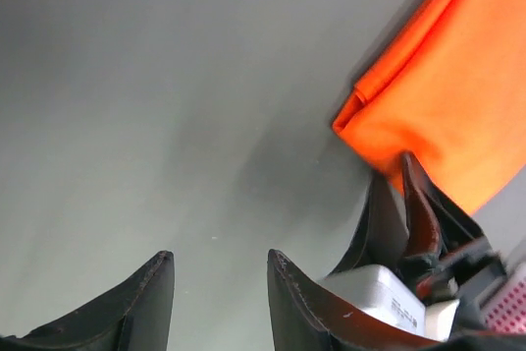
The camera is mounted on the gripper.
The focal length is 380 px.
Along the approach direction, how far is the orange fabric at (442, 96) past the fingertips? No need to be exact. 6 inches
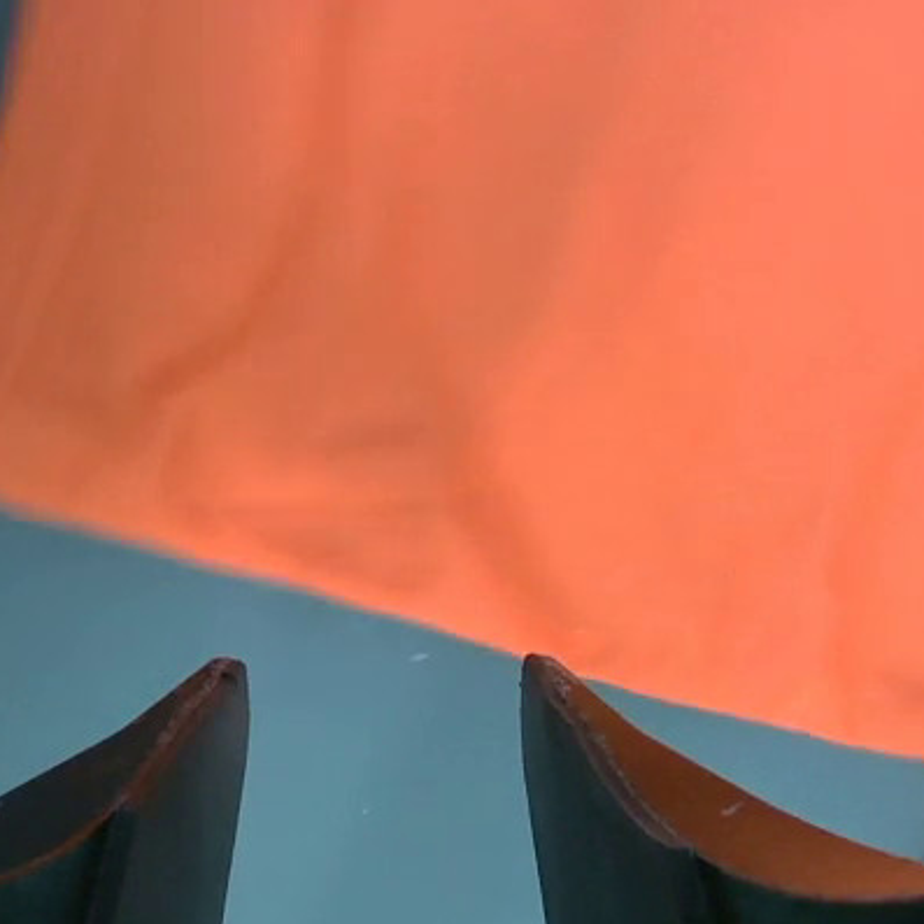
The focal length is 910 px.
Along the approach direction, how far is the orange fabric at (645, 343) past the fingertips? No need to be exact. 4 inches
